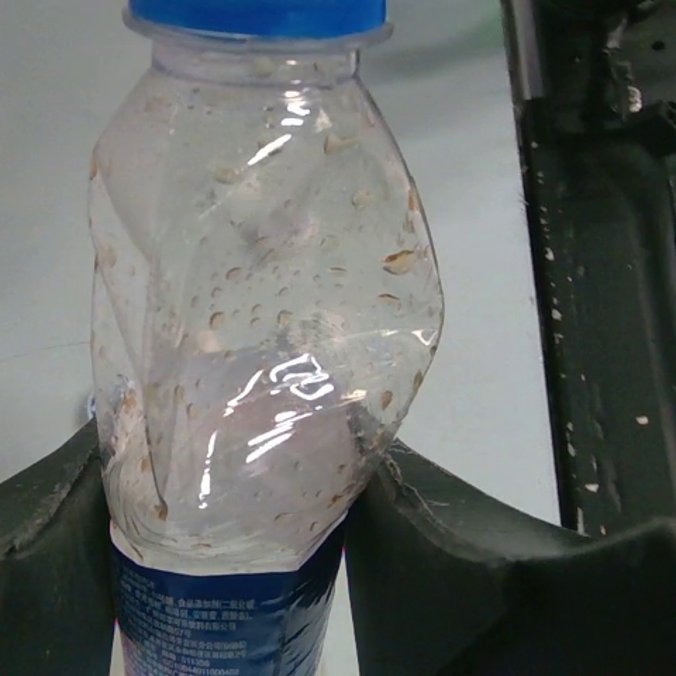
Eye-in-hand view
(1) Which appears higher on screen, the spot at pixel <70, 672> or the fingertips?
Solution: The fingertips.
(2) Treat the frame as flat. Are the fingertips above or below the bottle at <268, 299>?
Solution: Below.
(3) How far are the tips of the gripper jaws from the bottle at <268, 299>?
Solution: 7.0 cm.
